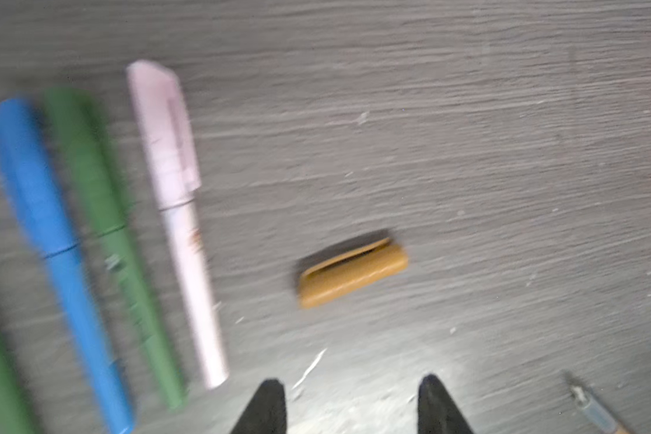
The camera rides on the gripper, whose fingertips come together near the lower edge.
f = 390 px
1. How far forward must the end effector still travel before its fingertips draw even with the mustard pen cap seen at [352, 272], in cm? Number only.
9.3
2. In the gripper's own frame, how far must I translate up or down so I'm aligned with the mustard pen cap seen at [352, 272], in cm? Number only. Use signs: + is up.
-3.9
